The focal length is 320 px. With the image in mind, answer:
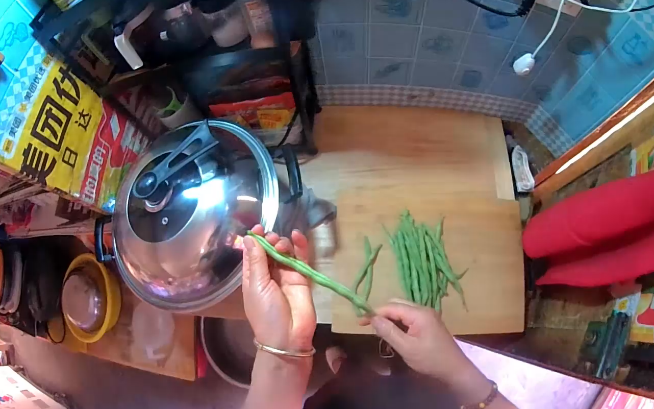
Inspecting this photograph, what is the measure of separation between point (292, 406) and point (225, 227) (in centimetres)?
31.6

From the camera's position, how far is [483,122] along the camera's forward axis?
78.3 cm

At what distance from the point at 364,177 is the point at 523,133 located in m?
0.517

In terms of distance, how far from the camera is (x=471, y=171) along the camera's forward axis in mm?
729

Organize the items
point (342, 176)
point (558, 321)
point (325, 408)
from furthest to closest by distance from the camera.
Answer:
1. point (342, 176)
2. point (558, 321)
3. point (325, 408)

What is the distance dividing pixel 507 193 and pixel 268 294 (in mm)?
667

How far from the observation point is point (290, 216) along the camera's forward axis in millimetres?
693

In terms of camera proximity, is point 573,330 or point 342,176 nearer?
point 573,330

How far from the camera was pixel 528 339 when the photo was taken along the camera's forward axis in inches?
22.12

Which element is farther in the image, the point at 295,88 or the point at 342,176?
the point at 342,176

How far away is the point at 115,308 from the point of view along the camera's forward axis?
0.893 m

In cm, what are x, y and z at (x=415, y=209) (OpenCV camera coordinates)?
(19.7, 0.8, 68.8)

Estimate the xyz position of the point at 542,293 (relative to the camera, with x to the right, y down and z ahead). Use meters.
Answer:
(0.535, 0.204, 0.623)

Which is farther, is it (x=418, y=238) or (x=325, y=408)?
(x=418, y=238)

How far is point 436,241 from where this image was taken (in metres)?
0.631

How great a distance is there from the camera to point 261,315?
278mm

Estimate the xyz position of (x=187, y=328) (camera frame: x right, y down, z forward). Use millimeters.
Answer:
(-449, 369, 868)

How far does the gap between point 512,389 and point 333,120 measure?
1429mm

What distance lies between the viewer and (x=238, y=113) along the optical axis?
63.6 cm

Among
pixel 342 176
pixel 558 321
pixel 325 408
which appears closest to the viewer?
pixel 325 408

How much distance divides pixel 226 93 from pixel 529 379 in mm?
1627

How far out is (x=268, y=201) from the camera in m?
0.521

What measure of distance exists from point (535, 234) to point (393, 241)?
318 mm
